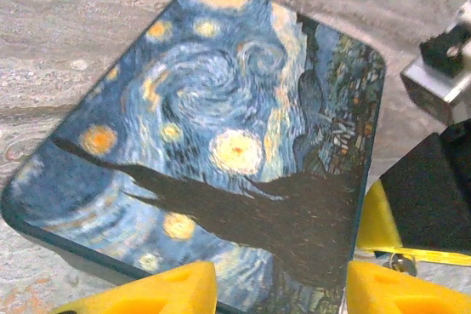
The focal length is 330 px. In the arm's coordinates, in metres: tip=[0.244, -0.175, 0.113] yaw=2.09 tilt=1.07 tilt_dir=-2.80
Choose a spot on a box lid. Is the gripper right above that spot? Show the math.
Box lid: at (221, 128)
Going straight down, the gripper lands at: (252, 296)
Offset right in the picture ≈ -0.018 m
Offset up in the picture ≈ 0.068 m
Picture right, in the arm's axes = (cos(yaw), sin(yaw)) = (cos(2.09), sin(2.09)) = (-0.496, 0.868)
Picture up, in the arm's axes = (-sin(yaw), cos(yaw)) = (-0.868, -0.496)
Move = offset right * picture right + offset up * picture up = -0.018 * (-0.496, 0.868) + 0.068 * (-0.868, -0.496) = (-0.050, -0.049) m
New position = tip + move = (0.244, -0.175) + (-0.050, -0.049) = (0.194, -0.224) m
Length of the move = sqrt((-0.050)^2 + (-0.049)^2) = 0.070 m
Lined up (within 0.02 m)? 0.070 >= 0.02, so no
